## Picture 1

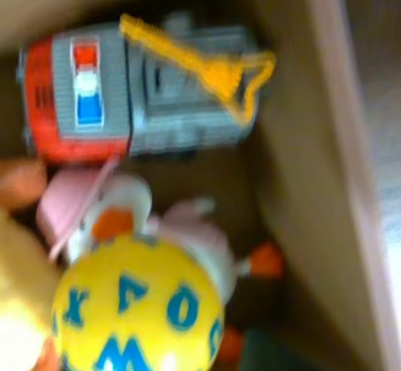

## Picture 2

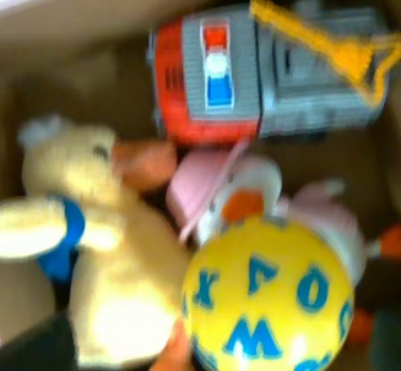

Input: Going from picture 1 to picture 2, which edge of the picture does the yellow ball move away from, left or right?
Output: left
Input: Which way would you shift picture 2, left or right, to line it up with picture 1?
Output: left
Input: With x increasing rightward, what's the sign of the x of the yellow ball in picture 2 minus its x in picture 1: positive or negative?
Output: positive
